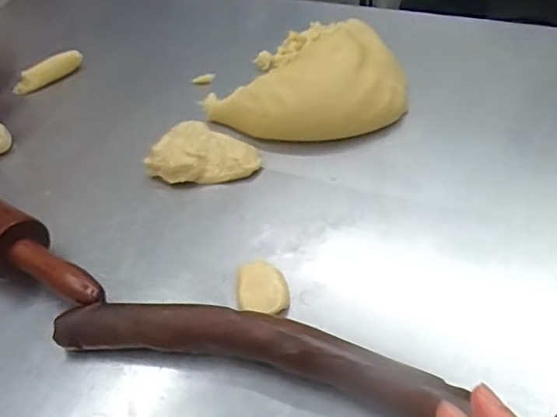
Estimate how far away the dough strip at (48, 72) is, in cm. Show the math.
Opposite edges: (13, 90), (83, 55)
Real size ≈ 10.4 cm
Size in pixels = sqrt((83 - 13)^2 + (90 - 55)^2) = 78 px
Focal length ≈ 540 px
Distance from the camera = focal length * real size / size in pixels = 540 * 10.4 / 78 = 72.0 cm
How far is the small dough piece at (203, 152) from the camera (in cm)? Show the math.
Opposite edges: (144, 159), (262, 160)
Real size ≈ 12.4 cm
Size in pixels = sqrt((262 - 144)^2 + (160 - 159)^2) = 118 px
Distance from the camera = focal length * real size / size in pixels = 540 * 12.4 / 118 = 56.7 cm
